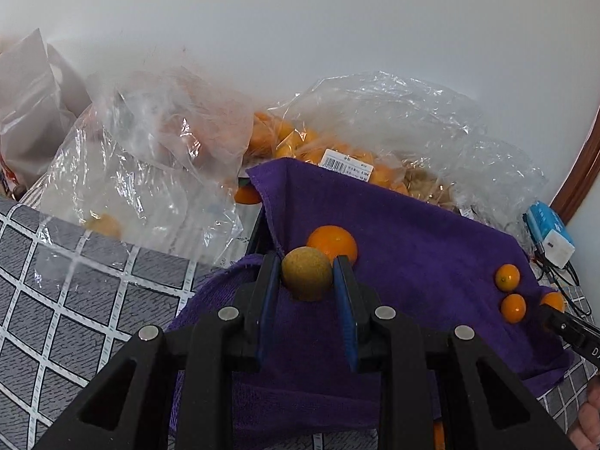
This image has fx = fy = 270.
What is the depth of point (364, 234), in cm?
24.5
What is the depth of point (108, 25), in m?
0.261
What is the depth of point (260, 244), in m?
0.167
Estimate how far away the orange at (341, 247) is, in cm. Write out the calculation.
True span ≈ 3.8 cm
Endpoints: (314, 230), (357, 257)
Apparent span = sqrt((357 - 314)^2 + (257 - 230)^2) = 51 px
Distance from the camera = focal length * true span / apparent span = 270 * 3.8 / 51 = 20.1 cm
